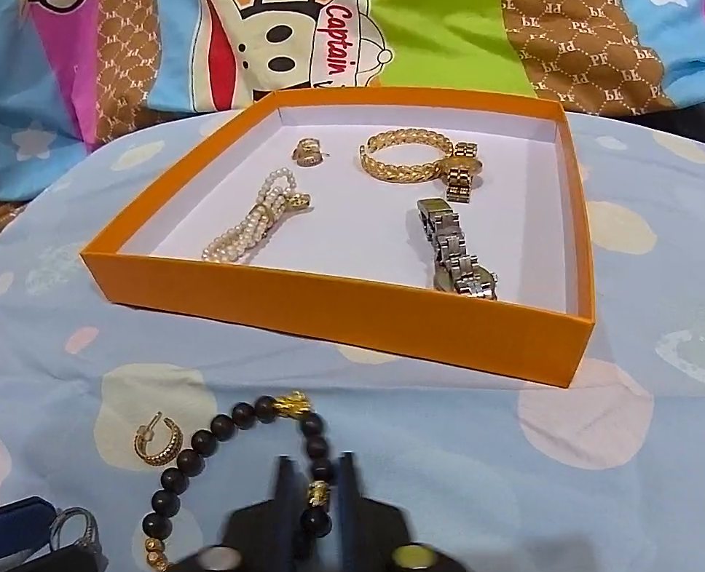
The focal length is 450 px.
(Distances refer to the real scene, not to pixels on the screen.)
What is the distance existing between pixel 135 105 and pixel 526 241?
470 millimetres

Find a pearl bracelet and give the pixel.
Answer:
(253,220)

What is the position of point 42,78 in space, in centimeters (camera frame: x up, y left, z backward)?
(30.7, 40.6, -46.2)

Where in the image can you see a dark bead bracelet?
(241, 439)

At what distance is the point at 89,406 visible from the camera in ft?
0.502

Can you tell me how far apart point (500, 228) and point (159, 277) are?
0.498ft

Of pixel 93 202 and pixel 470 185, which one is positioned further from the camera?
pixel 93 202

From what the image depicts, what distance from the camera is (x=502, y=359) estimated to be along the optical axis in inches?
5.32

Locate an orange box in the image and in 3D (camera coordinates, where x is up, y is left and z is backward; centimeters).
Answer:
[337,314], at (-0.9, 0.5, -14.8)

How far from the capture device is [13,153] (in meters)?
0.470

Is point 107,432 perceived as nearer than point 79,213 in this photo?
Yes

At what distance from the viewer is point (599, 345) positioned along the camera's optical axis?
0.476ft

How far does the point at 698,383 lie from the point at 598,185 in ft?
0.453

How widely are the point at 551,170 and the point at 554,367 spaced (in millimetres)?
157

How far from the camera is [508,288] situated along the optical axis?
172 millimetres

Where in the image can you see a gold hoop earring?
(160,440)

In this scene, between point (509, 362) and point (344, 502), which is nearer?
point (344, 502)

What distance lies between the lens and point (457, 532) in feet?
0.342

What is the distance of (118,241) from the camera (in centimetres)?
20.0

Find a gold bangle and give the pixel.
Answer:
(402, 159)

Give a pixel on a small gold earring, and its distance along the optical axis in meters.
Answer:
[307, 150], 0.283 meters

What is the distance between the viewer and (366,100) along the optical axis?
11.85 inches

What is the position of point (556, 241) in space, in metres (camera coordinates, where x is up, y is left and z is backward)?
(0.023, -0.093, -0.192)
